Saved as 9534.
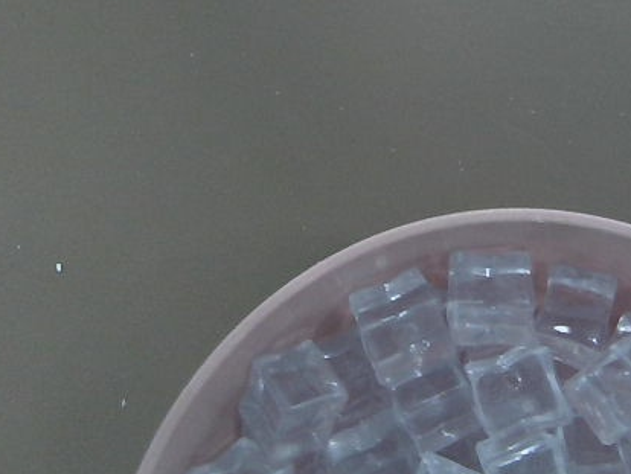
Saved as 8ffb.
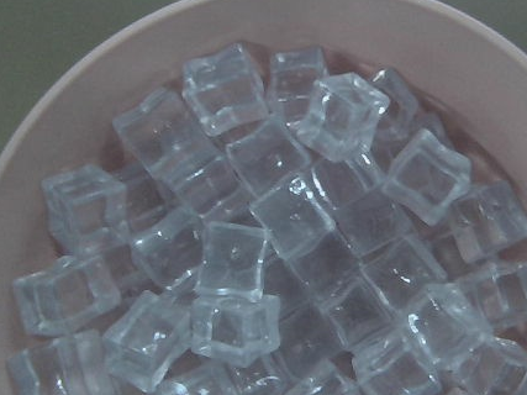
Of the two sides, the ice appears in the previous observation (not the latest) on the right.
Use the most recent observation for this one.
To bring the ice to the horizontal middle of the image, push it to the left.
